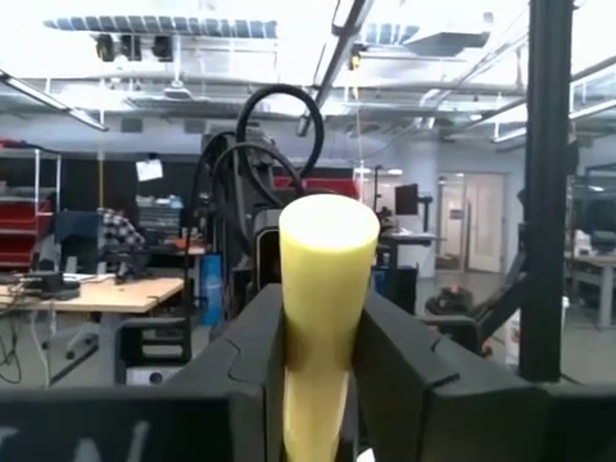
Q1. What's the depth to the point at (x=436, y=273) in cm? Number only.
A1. 455

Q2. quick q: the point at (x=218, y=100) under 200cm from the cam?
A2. No

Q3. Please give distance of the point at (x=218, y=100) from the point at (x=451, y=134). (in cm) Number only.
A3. 268

